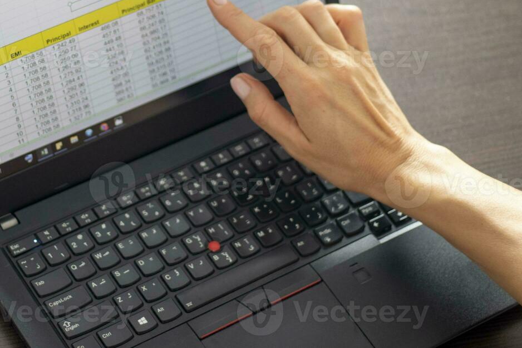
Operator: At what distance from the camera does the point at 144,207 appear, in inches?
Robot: 38.2 inches
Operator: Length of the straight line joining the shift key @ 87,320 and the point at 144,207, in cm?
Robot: 10.4 centimeters
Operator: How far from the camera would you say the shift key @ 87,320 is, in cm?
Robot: 90.6 centimeters
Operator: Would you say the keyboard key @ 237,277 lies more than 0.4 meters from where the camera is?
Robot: yep
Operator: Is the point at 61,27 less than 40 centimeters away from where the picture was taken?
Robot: nope
